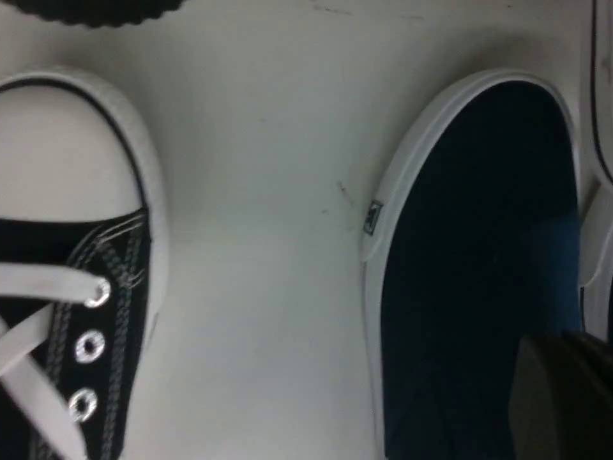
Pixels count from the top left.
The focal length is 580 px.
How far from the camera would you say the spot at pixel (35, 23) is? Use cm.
Roughly 26.0 cm from the viewpoint.
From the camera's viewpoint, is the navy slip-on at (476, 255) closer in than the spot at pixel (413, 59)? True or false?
true
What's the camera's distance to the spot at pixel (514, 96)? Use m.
Its depth is about 0.249 m.
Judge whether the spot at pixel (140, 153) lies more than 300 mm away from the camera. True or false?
false
